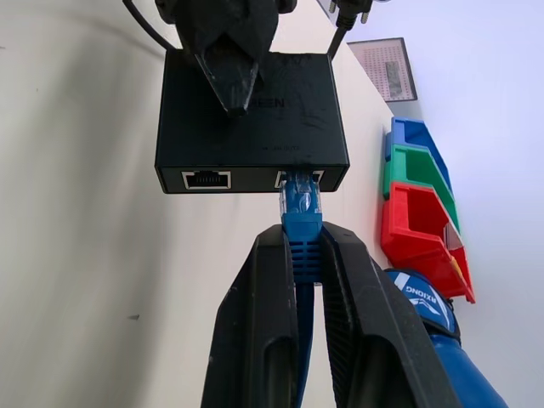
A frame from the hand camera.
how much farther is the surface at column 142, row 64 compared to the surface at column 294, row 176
About 0.131 m.

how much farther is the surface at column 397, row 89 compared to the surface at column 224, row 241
About 0.723 m.

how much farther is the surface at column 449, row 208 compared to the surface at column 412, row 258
About 0.175 m.

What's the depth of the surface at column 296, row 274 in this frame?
About 0.092 m.

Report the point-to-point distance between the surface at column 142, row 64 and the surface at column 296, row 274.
About 0.214 m.

